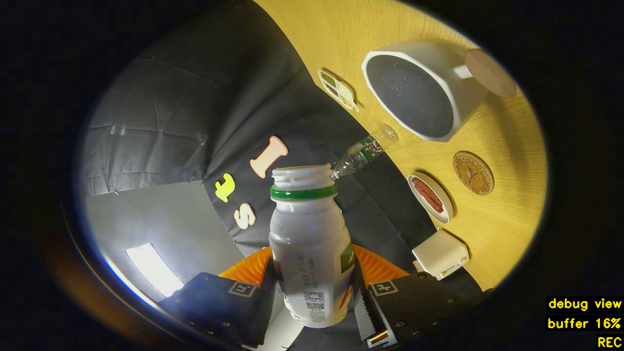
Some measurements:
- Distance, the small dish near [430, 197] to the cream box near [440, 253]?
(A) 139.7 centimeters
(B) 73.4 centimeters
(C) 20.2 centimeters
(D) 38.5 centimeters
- (C)
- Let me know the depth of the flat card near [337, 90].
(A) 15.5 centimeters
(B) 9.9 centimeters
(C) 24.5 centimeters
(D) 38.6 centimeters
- (D)
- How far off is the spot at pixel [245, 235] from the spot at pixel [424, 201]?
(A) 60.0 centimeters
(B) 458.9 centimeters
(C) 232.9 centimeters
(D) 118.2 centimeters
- (D)
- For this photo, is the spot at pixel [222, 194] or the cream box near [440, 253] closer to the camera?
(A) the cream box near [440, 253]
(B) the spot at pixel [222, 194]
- (A)
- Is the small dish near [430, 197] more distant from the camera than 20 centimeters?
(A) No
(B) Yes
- (B)
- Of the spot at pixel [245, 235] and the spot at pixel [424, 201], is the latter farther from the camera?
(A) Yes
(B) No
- (B)
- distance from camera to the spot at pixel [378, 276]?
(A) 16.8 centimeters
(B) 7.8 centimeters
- (B)
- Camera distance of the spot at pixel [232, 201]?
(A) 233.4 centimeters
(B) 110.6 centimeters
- (B)
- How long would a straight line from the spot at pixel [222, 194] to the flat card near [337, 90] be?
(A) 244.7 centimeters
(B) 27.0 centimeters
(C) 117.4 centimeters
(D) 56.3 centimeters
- (C)
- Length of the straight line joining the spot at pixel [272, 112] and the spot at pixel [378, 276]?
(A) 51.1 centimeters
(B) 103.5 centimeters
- (B)
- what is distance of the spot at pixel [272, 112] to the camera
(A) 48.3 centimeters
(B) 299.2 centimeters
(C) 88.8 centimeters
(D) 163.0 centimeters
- (C)
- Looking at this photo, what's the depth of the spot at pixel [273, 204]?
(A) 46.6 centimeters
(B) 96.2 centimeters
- (B)
